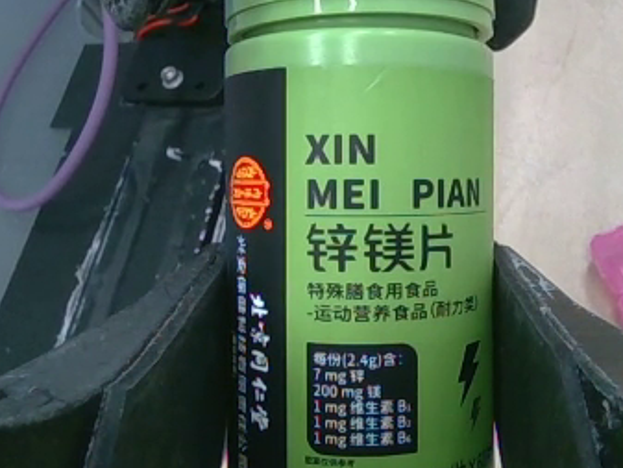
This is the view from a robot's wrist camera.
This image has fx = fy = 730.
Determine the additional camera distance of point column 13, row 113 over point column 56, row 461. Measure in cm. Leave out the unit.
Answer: 41.6
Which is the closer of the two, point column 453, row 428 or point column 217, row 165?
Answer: point column 453, row 428
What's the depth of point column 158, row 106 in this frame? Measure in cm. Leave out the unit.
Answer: 44.2
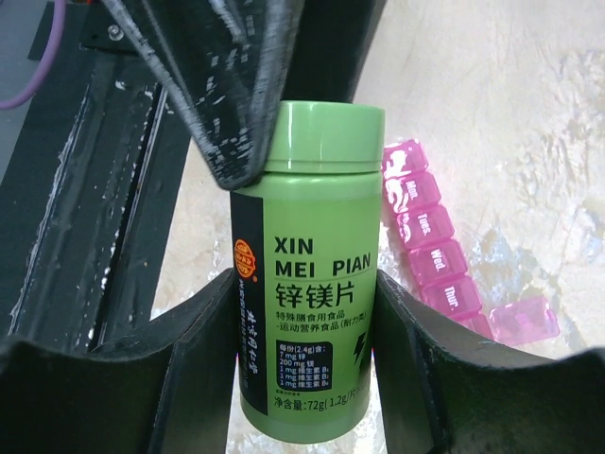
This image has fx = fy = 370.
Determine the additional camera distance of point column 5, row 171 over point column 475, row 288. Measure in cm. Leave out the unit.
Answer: 4.7
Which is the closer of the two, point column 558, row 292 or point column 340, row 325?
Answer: point column 340, row 325
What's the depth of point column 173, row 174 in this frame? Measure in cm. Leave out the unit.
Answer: 32.5
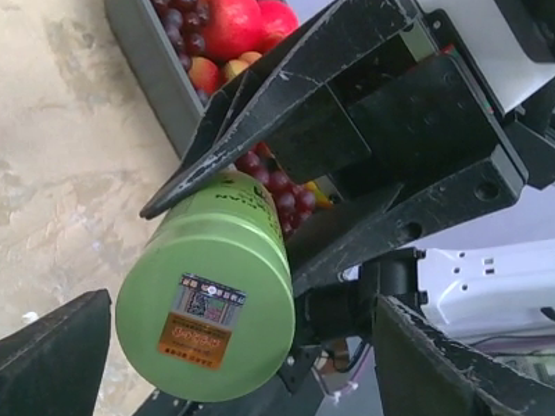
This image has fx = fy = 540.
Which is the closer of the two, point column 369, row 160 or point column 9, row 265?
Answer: point column 369, row 160
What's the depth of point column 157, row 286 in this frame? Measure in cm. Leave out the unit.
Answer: 14.3
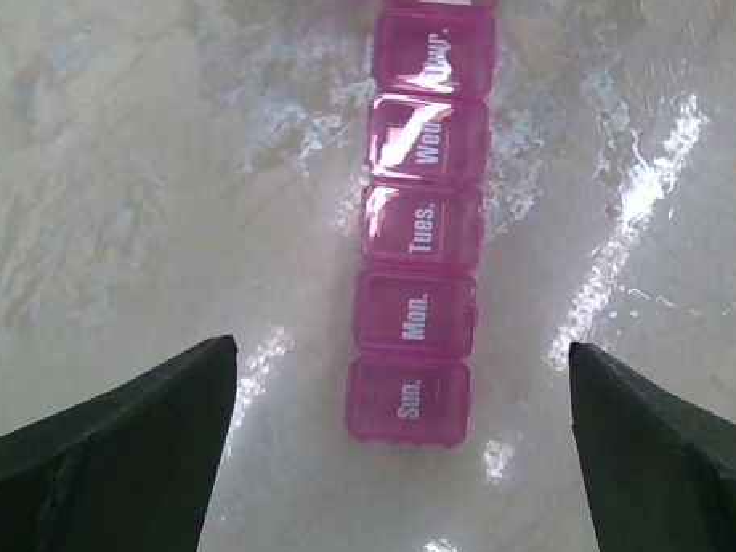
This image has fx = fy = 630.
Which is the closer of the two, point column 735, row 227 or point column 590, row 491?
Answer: point column 590, row 491
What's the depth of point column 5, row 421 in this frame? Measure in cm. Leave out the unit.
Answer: 23.4
